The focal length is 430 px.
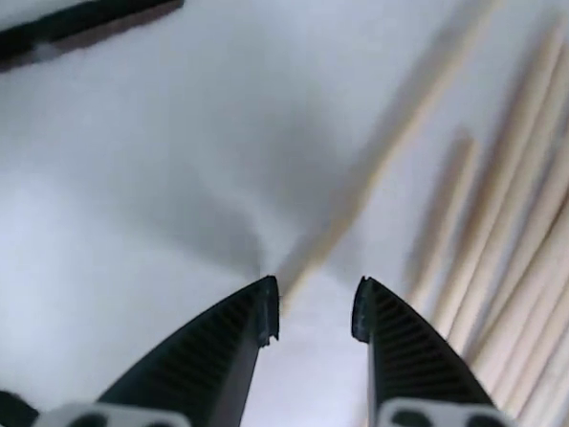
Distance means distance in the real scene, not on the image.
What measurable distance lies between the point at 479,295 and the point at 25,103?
0.145 meters

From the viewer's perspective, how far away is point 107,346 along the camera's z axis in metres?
0.145

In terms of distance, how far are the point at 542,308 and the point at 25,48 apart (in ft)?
0.558

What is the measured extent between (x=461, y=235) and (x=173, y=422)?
0.098m

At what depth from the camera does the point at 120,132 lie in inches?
4.73

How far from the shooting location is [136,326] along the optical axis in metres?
0.142

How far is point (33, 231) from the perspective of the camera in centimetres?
13.0

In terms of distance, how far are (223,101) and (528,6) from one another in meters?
0.082

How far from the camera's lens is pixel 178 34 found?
0.111 metres

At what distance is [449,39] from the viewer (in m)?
0.112

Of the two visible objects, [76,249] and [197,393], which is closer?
[197,393]

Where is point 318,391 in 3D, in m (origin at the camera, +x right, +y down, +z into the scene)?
(0.012, 0.063, 0.153)

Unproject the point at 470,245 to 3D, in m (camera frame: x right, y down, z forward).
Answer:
(0.058, 0.010, 0.132)

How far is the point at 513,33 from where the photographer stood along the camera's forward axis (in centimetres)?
11.0

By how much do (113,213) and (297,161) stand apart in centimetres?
5.6

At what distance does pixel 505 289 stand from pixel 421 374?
6.8cm

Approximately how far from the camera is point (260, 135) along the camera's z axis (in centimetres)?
12.0

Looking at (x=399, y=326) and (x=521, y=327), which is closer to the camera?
(x=399, y=326)

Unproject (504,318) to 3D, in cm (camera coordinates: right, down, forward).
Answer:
(7.4, 3.5, 14.3)

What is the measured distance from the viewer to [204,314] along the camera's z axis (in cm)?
11.0
